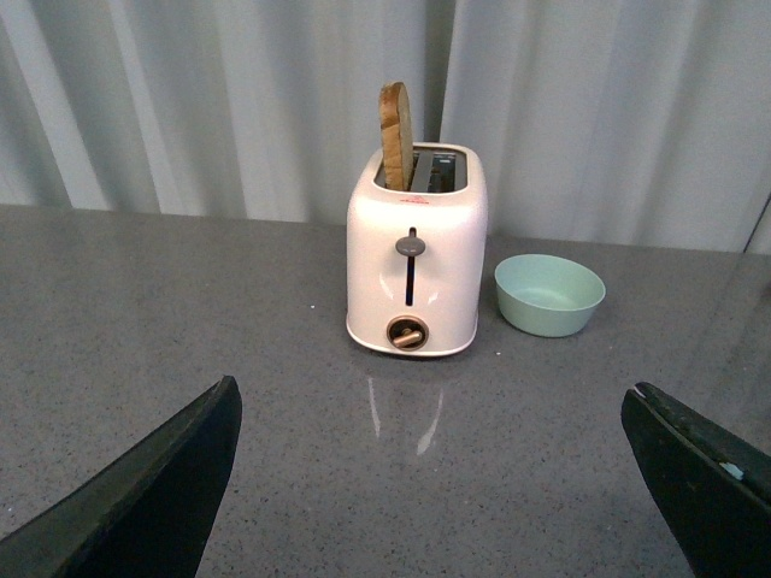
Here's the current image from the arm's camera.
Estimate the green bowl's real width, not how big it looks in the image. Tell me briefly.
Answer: In reality, the green bowl is 0.114 m wide.
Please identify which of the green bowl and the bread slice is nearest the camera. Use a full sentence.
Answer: Between the green bowl and the bread slice, the one more in the foreground is the bread slice.
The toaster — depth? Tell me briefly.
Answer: Measured from the camera, the toaster is 0.404 m away.
